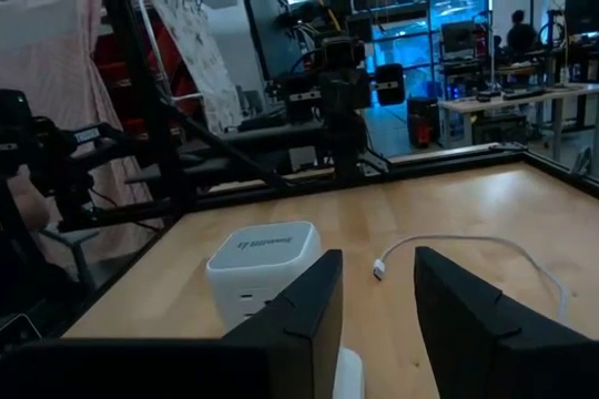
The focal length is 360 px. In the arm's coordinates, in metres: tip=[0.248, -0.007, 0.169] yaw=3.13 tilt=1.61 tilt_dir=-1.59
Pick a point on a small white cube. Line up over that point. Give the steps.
Small white cube: pixel (267, 253)
Going straight down, the gripper lands: below the image
Gap right in the image ~ -0.058 m
Gap up in the image ~ 0.090 m
Image right, in the arm's axes = (cos(yaw), sin(yaw)) = (cos(3.13), sin(3.13)) = (-1.000, 0.012)
Image up, in the arm's axes = (-sin(yaw), cos(yaw)) = (-0.012, -1.000)
Move = gap right * image right + gap up * image up = -0.058 * (-1.000, 0.012) + 0.090 * (-0.012, -1.000) = (0.057, -0.091) m
New position = tip + move = (0.248, -0.007) + (0.057, -0.091) = (0.305, -0.098) m
Length of the move = sqrt(0.057**2 + (-0.091)**2) = 0.107 m
Lined up before moving (within 0.02 m)? 0.107 >= 0.02, so no
